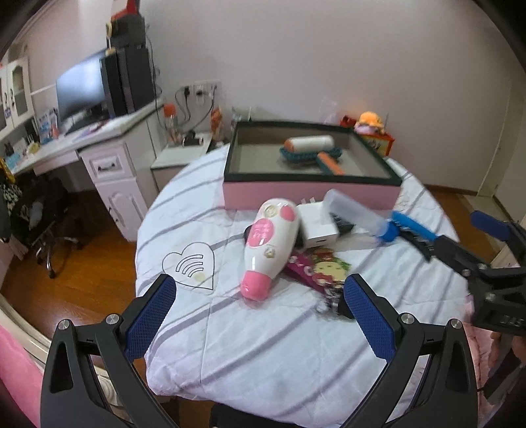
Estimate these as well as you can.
Query: The pink cap at pixel (254,285) narrower than 15 mm?
Result: nope
Query: How should the pink cap at pixel (254,285) be displaced, using the camera's left/right, up/down and forward/back directions, so that it sits where the white charger at pixel (318,227) is?
Result: 71 mm right, 52 mm up, 38 mm forward
